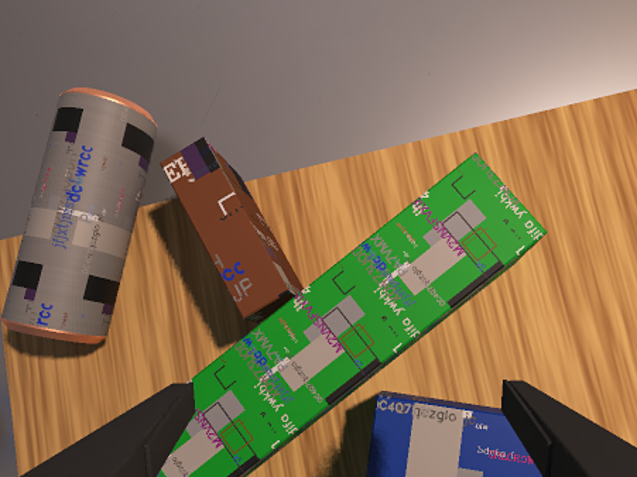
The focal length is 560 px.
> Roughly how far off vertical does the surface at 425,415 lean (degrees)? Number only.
90
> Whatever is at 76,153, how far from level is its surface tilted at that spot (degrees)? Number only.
10
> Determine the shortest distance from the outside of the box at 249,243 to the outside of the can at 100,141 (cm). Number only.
2.9
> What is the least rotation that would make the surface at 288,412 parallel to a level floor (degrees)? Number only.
0
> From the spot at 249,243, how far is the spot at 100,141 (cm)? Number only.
10.5
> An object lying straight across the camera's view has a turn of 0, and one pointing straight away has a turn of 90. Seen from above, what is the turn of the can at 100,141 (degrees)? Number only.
78
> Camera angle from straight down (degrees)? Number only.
16
